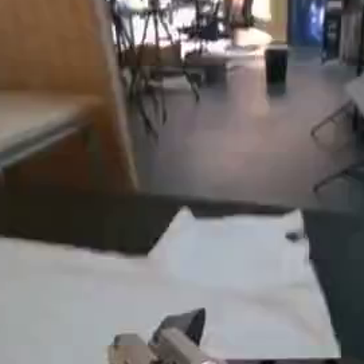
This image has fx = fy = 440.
Q: How far is point 165,122 from where the picture was taken?
A. 13.30 m
B. 6.16 m
C. 9.05 m
D. 4.19 m
A: D
Q: Looking at this photo, what's the depth of point 117,254?
A. 0.30 m
B. 0.09 m
C. 0.16 m
D. 0.57 m
A: D
Q: How far into the scene is point 94,83, counting from the camera?
A. 2.63 m
B. 7.65 m
C. 4.49 m
D. 1.55 m
A: D
Q: Going by depth from the camera, is point 10,149 the nearer one relative to the shirt near 39,323?
A. Yes
B. No
A: B
Q: I'd like the distance from the camera to point 94,61.
A. 4.27 m
B. 1.53 m
C. 2.56 m
A: B
Q: Compare point 216,26 with point 359,196: which one is closer to the camera?
A. point 216,26
B. point 359,196
A: B
